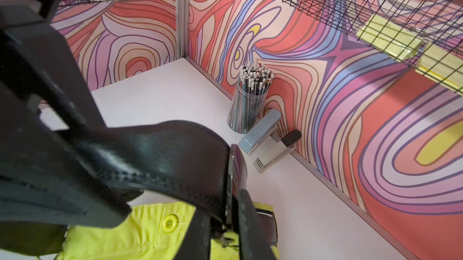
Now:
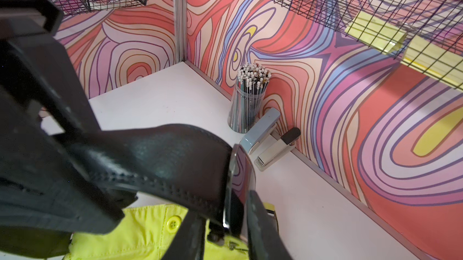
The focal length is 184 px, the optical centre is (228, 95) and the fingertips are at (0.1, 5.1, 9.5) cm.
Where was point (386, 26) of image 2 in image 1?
[402, 32]
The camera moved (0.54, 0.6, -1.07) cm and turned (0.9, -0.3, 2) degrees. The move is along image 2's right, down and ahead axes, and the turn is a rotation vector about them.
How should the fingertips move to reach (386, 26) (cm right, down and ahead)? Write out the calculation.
Same point in image 1: (402, 32)
Lens distortion: small
Without the rotation = (402, 32) rotated by (-0.9, 0.3, -2) degrees = (401, 29)
Shift in x = 401 − 386 = 15 px
Pixels from centre = 401 − 228 = 173 px
Depth = (focal length × move right − pixels from centre × move ahead) / shift = (184 × 0.54 − 173 × (-1.07)) / 15 = (99.36 − (-185.11)) / 15 = 284.47 / 15 = 19.0 cm
Right of the camera ≈ 16.4 cm
Down from the camera ≈ -6.6 cm
From the fingertips = (right, down, depth) − fingertips = (16.4, -6.6, 19.0) − (0.1, 5.1, 9.5) = (16.3, -11.7, 9.5) cm
Would the fingertips close on that exact spot? no
